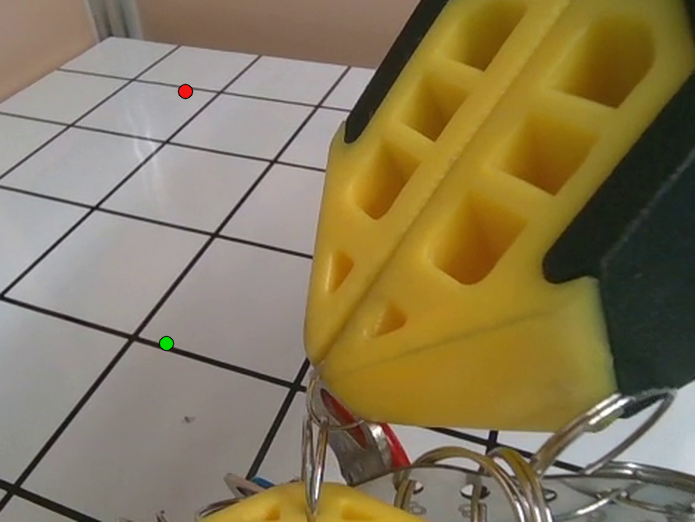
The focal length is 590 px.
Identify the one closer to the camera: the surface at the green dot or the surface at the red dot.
the surface at the green dot
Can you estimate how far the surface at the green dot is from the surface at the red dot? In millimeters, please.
approx. 327mm
